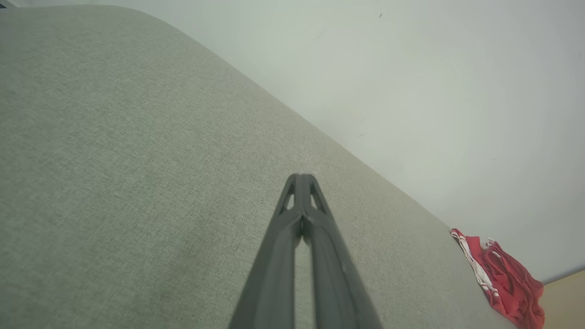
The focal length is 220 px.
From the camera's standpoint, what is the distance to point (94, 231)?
0.135m

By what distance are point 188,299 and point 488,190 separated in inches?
38.00

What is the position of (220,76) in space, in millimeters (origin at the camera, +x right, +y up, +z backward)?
(-116, 159, -355)

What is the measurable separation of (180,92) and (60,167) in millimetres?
155

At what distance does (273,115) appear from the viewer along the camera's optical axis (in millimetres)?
367

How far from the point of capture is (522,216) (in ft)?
2.612

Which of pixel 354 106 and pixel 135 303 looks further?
pixel 354 106

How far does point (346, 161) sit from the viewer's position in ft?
1.381

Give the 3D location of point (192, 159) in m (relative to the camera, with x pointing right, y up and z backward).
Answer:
(-0.095, 0.014, -0.211)

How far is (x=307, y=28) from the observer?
0.522 metres

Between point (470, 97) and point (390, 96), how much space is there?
21.8 centimetres

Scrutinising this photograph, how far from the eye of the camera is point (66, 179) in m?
0.141

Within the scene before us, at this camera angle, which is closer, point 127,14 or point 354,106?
point 127,14

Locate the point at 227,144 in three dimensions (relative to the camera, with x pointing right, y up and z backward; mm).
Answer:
(-73, 33, -251)

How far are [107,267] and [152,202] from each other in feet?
0.171

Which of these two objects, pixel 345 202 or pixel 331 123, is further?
pixel 331 123

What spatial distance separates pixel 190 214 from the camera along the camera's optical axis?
178mm

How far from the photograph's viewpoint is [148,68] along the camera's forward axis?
0.262 meters

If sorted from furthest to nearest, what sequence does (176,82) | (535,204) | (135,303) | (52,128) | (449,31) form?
(535,204) > (449,31) > (176,82) > (52,128) > (135,303)

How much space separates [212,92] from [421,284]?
398 millimetres

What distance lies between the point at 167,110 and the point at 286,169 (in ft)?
0.484

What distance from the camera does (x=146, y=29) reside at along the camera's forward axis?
329 mm

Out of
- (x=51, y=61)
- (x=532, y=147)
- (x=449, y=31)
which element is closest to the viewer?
(x=51, y=61)
